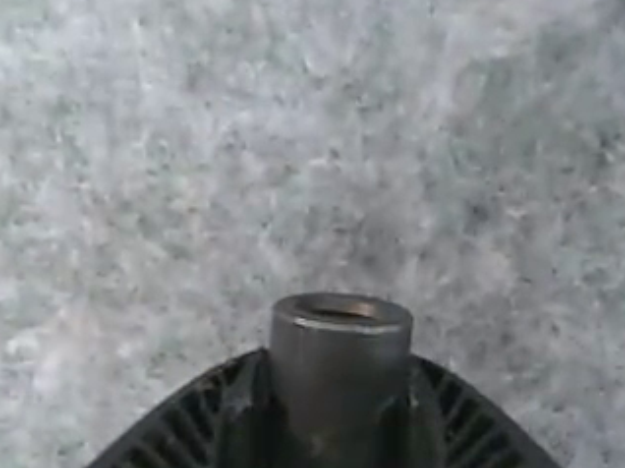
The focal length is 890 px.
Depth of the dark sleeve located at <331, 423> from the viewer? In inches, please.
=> Depth: 4.6in.
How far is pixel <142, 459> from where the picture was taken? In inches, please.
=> I'd estimate 4.1in.
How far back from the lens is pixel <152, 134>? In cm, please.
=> About 13.5cm from the camera.
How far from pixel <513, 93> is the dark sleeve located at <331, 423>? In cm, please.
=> Roughly 5.7cm in a straight line.
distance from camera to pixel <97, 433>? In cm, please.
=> Depth: 14.0cm.
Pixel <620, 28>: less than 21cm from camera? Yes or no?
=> yes
